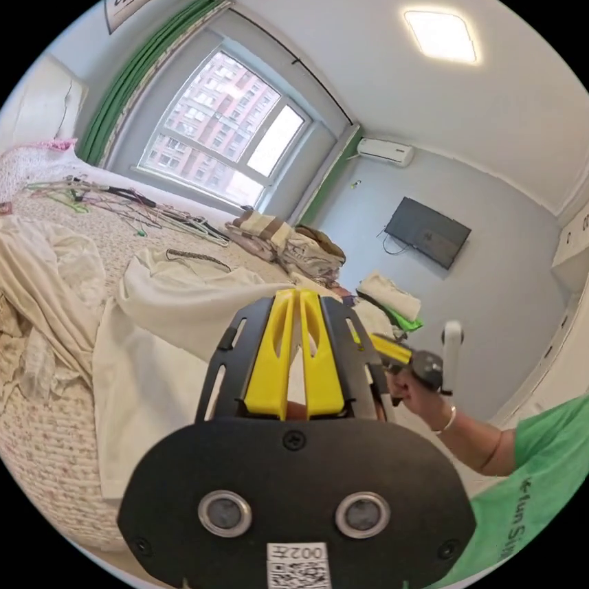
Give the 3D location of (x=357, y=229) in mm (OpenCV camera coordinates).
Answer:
(1003, -1037, 2926)

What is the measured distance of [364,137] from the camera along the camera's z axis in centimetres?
272.6

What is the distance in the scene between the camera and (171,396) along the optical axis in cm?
29.4

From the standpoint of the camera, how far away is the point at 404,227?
7.678 feet

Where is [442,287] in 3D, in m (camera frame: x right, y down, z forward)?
(1.902, -0.078, 2.061)

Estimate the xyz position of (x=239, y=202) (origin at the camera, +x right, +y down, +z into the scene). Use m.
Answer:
(-0.916, -1.506, 2.928)

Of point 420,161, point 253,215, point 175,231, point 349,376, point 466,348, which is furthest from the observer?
point 420,161

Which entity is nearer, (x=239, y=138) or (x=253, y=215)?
(x=253, y=215)

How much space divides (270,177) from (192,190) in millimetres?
1335

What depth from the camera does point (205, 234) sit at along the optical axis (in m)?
1.07

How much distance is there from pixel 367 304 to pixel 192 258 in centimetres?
85.8

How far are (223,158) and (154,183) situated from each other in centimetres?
107.2

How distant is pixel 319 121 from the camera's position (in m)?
2.49

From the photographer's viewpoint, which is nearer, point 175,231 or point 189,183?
point 175,231

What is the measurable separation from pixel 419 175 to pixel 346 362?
11.161ft

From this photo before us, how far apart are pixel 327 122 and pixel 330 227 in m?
1.86

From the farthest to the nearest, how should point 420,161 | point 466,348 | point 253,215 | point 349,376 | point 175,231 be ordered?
point 420,161 > point 466,348 > point 253,215 > point 175,231 > point 349,376

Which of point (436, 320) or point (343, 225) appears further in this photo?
point (343, 225)

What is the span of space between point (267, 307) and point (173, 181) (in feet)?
9.30

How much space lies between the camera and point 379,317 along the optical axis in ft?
2.94

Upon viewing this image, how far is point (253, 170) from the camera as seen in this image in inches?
106.72

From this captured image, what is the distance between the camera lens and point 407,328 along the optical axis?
35.89 inches

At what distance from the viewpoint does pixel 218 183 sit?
2.53 m
